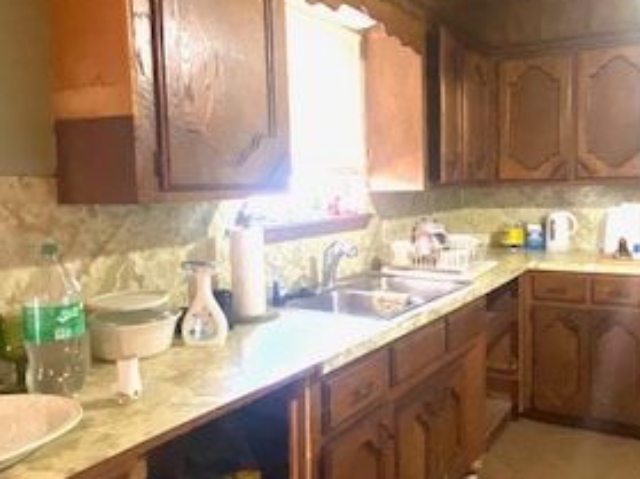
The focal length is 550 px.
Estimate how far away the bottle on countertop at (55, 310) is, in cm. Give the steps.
Edges: (53, 242), (53, 394)
Actual size ≈ 32.0 cm
Size in the image = 394 − 242 = 152 px
Depth = focal length × actual size / size in the image = 550 × 32.0 / 152 = 115.8 cm
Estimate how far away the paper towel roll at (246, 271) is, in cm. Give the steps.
Edges: (245, 225), (251, 320)
Actual size ≈ 30.9 cm
Size in the image = √((251 − 245)² + (320 − 225)²) = 95 px
Depth = focal length × actual size / size in the image = 550 × 30.9 / 95 = 178.9 cm
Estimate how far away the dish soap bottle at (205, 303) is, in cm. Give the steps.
Edges: (205, 262), (205, 344)
Actual size ≈ 23.1 cm
Size in the image = 344 − 262 = 82 px
Depth = focal length × actual size / size in the image = 550 × 23.1 / 82 = 154.9 cm
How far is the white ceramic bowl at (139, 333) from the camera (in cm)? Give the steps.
Edges: (91, 338), (175, 331)
Actual size ≈ 21.2 cm
Size in the image = √((175 − 91)² + (338 − 331)²) = 84 px
Depth = focal length × actual size / size in the image = 550 × 21.2 / 84 = 138.8 cm
